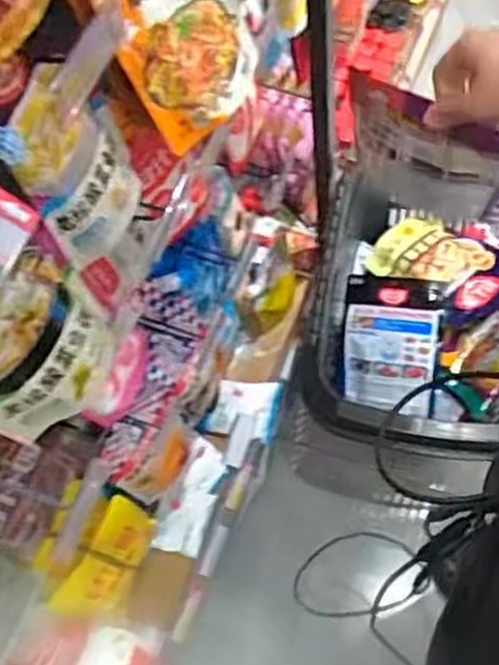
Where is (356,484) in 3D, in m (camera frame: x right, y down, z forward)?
(0.224, 0.316, 1.557)

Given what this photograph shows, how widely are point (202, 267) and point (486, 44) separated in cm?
73.6

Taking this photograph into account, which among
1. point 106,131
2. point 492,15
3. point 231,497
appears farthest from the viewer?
point 492,15

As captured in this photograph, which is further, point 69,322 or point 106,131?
point 106,131

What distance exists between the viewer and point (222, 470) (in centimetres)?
142.5

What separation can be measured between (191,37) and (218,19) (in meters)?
0.05

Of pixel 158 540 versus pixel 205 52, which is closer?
pixel 205 52

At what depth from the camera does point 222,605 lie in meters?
1.42

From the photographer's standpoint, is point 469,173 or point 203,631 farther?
point 203,631

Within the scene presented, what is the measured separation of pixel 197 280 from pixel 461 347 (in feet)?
1.56

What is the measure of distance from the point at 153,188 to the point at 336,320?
1.673 feet

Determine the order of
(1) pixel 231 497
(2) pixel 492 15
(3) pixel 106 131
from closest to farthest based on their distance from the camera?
(3) pixel 106 131
(1) pixel 231 497
(2) pixel 492 15

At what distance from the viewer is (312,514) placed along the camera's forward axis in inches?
59.39

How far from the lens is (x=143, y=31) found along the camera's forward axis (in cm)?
76.6

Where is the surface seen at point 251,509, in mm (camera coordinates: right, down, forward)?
(4, 345, 1480)

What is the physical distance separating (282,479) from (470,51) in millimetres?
1051

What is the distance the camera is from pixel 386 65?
1795 mm

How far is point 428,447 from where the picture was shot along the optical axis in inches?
44.98

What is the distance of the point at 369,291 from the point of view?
1.32 metres

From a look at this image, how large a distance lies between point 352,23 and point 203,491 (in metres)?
0.98

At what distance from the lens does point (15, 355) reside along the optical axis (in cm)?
67.6

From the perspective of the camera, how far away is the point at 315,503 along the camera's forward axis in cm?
152.1

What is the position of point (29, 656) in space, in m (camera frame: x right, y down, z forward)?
(-0.337, 0.498, 1.190)
